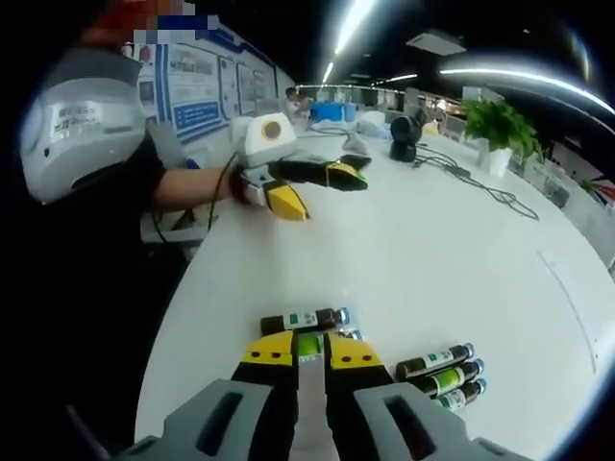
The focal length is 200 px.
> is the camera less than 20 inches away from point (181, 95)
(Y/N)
N
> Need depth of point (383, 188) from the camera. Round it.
15 inches
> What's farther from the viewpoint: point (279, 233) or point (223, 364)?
point (279, 233)
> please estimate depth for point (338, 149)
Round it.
25 inches
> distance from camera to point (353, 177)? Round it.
8 inches
